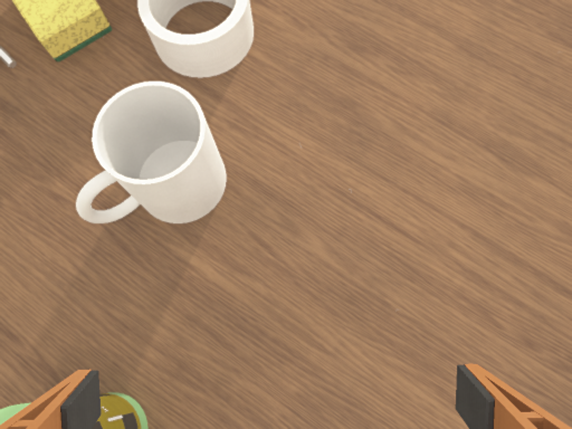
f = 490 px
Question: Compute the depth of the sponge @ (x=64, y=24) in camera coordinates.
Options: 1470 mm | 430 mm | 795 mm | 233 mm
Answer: 430 mm

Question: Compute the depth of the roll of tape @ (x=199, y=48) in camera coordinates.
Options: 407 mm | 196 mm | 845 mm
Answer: 407 mm

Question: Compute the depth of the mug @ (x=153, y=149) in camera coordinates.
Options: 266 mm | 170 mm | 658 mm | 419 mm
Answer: 419 mm

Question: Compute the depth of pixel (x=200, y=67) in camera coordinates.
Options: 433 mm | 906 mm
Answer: 433 mm

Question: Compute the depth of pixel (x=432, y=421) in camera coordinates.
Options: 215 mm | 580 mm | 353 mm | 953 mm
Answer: 353 mm

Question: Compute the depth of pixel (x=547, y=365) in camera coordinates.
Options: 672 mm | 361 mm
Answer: 361 mm

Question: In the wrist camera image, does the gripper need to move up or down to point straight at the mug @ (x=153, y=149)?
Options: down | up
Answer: up

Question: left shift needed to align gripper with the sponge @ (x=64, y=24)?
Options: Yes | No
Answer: Yes

